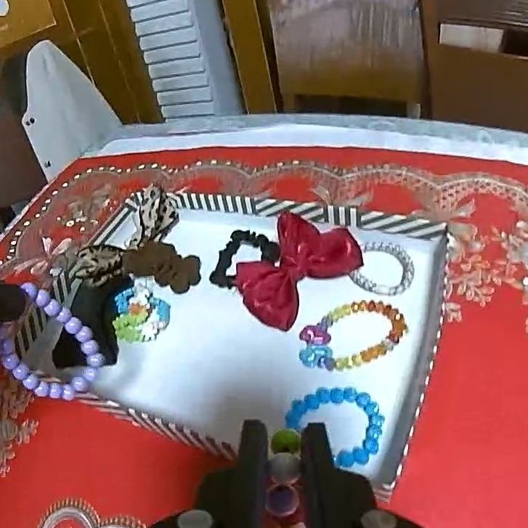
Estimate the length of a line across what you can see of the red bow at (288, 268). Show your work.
Physical size ≈ 10.2 cm
Opposite edges: (246, 305), (335, 228)
Apparent size = √((335 − 246)² + (305 − 228)²) = 118 px
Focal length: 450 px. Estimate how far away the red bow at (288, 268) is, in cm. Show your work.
Distance from the camera = focal length × physical size ÷ apparent size = 450 × 10.2 ÷ 118 = 38.9 cm
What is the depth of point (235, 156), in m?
0.542
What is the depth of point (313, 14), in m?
0.819
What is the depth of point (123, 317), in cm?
37.5
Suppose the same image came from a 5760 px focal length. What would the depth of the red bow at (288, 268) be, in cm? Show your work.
Distance from the camera = focal length × physical size ÷ apparent size = 5760 × 10.2 ÷ 118 = 497.9 cm
